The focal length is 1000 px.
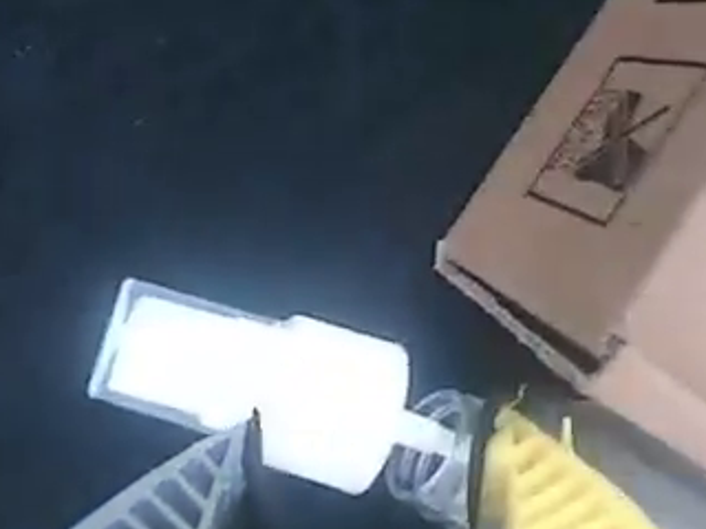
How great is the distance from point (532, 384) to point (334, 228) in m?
0.044

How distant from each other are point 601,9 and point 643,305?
0.060 meters

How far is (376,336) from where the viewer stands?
0.511 ft

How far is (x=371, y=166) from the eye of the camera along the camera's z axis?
0.490 ft

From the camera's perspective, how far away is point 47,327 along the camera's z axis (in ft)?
0.468

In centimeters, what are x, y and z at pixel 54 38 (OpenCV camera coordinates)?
(-3.9, -3.0, 13.5)

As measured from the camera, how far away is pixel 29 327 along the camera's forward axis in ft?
0.466

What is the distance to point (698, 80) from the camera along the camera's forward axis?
12.0cm

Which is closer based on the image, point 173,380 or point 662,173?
point 662,173

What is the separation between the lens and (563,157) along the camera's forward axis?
137 mm

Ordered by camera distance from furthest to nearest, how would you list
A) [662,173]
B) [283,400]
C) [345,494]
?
1. [345,494]
2. [283,400]
3. [662,173]

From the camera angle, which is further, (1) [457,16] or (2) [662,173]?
(1) [457,16]

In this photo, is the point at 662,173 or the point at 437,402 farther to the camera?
the point at 437,402

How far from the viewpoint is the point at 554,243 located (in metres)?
0.128

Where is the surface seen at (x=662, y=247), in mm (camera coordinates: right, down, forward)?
(34, -2, 109)

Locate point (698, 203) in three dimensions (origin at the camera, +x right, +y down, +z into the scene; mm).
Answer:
(38, -7, 109)

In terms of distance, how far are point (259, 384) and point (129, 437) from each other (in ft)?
0.084

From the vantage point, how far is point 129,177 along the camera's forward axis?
14.1cm

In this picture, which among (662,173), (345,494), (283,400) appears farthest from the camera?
(345,494)

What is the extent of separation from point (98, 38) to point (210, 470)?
59 mm

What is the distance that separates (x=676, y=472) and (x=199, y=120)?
10.3 centimetres

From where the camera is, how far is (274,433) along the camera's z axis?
0.137m
